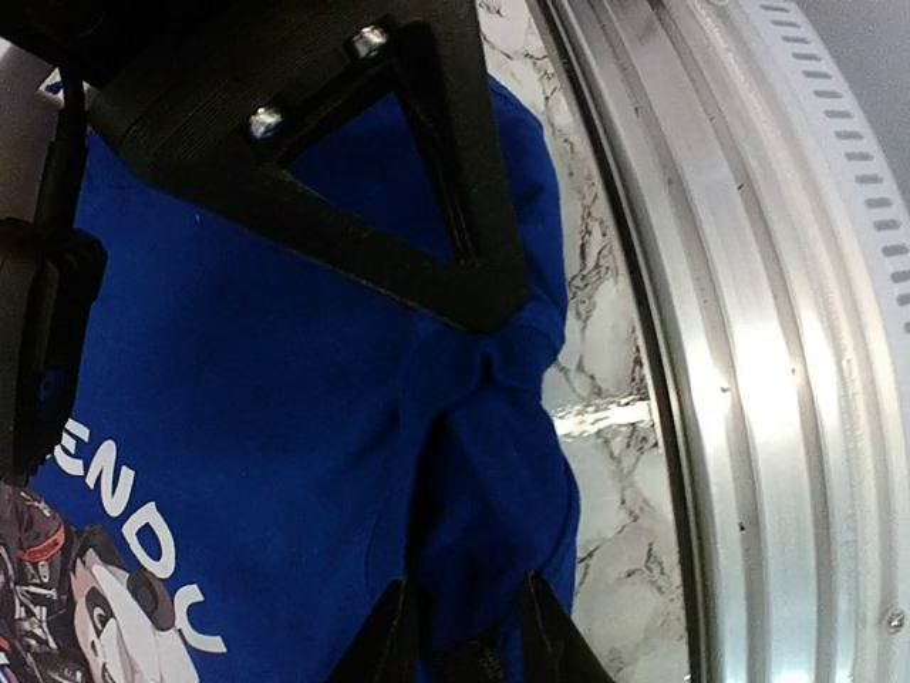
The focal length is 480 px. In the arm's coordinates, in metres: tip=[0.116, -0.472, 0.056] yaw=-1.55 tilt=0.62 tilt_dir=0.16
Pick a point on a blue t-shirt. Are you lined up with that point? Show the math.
Blue t-shirt: at (289, 441)
Spot straight below the gripper: (477, 575)
Gap right in the image: about -0.058 m
Gap up in the image: about 0.035 m
Image right, in the arm's axes = (cos(yaw), sin(yaw)) = (cos(-1.55), sin(-1.55)) = (0.021, -1.000)
Image up, in the arm's axes = (-sin(yaw), cos(yaw)) = (1.000, 0.021)
Move = gap right * image right + gap up * image up = -0.058 * (0.021, -1.000) + 0.035 * (1.000, 0.021) = (0.034, 0.059) m
Target = tip + move = (0.116, -0.472) + (0.034, 0.059) = (0.150, -0.413) m
Length of the move = sqrt(0.034^2 + 0.059^2) = 0.068 m
Lined up (within 0.02 m)? 0.068 >= 0.02, so no
